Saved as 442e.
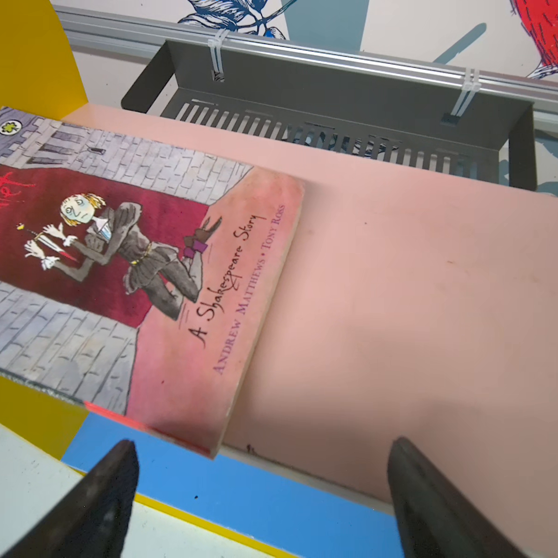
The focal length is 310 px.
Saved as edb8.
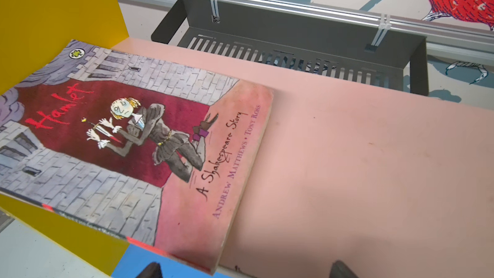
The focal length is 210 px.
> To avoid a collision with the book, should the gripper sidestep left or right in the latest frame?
Right.
